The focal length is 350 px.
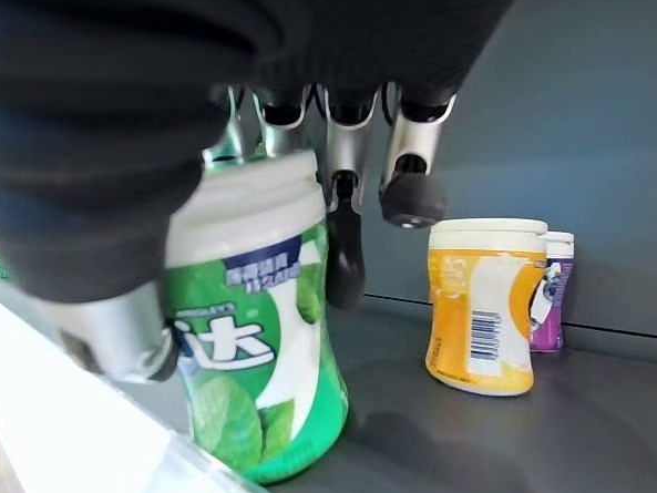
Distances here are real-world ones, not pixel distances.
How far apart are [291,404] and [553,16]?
1.328 feet

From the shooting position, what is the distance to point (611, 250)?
0.299m

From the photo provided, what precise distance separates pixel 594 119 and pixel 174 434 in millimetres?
379

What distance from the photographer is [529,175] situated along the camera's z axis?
34.1 centimetres

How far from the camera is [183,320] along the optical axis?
0.086 metres

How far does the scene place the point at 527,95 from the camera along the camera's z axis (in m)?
0.345

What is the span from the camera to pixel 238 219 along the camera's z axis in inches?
3.19

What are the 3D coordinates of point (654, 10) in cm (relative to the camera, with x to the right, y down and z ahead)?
(25.6, -18.6, 28.7)

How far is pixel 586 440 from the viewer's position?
0.159 m

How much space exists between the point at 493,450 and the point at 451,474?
0.098 ft

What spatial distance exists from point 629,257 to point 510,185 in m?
0.111

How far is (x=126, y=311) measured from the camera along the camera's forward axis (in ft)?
0.236

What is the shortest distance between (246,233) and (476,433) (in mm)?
149

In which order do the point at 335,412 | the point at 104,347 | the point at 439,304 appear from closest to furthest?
the point at 104,347, the point at 335,412, the point at 439,304

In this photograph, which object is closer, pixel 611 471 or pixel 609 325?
pixel 611 471

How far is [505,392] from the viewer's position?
0.202 metres

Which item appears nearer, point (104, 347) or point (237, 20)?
point (237, 20)

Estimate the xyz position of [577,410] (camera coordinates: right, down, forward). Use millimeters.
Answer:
(131, 87, 189)

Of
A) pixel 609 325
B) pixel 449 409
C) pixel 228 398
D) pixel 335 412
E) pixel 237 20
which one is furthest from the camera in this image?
pixel 609 325

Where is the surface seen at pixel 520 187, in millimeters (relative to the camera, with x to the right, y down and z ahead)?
(181, -55, 345)

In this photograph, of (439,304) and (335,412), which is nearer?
(335,412)

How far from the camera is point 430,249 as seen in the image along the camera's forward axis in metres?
0.238

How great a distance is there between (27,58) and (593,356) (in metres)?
0.368
